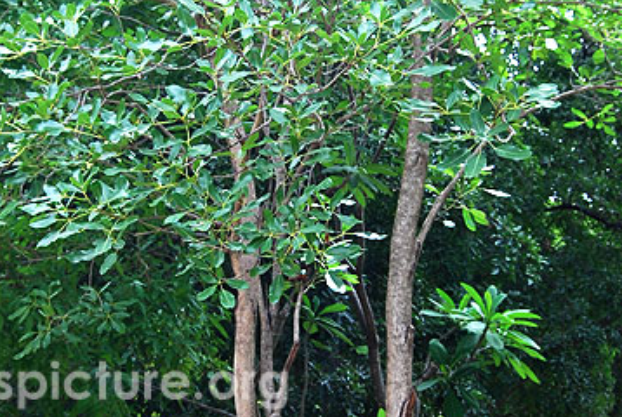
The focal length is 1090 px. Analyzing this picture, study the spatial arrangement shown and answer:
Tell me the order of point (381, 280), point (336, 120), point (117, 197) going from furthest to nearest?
point (381, 280) > point (336, 120) > point (117, 197)

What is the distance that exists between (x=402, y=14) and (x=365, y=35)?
0.24 metres

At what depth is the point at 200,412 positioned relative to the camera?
10.6 meters

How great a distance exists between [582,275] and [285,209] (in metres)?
7.75

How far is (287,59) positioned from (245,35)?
0.84 feet

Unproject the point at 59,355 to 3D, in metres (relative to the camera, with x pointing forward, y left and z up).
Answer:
(7.05, 1.63, -0.95)

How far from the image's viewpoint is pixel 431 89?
5.92 meters

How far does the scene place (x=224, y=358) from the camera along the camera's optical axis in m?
10.5

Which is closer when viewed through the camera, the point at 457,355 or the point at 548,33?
the point at 457,355

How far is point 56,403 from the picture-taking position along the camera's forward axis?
7613 millimetres

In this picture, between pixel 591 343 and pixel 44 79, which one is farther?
pixel 591 343

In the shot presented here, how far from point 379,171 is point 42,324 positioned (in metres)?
2.29

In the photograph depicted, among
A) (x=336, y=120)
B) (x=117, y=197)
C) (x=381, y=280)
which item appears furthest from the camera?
(x=381, y=280)

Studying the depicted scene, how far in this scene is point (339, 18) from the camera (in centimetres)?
626

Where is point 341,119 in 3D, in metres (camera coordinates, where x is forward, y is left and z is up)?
(6.03, -0.17, 0.50)

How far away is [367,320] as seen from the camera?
246 inches

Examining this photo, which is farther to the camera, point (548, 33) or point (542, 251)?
point (542, 251)

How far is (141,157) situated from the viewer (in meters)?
7.61

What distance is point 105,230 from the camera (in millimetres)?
5230

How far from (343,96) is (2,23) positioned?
2443mm

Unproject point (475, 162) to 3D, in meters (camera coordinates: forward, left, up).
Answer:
(4.94, -0.74, 0.21)

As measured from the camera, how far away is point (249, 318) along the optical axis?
629 centimetres

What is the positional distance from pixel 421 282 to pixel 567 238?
3450mm
